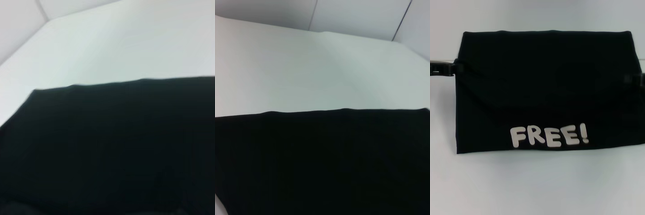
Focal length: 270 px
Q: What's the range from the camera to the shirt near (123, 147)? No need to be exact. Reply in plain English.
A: 390 mm, roughly.
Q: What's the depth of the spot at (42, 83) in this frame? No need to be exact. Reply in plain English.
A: Estimated at 665 mm.
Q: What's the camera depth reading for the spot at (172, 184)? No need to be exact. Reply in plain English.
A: 317 mm from the camera.
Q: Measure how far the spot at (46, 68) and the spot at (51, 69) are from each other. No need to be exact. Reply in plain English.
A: roughly 30 mm
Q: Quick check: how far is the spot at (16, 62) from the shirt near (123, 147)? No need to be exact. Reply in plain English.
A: The distance is about 601 mm.
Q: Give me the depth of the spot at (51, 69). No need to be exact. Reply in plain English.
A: Looks like 711 mm.
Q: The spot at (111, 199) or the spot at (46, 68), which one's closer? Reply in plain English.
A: The spot at (111, 199) is closer.
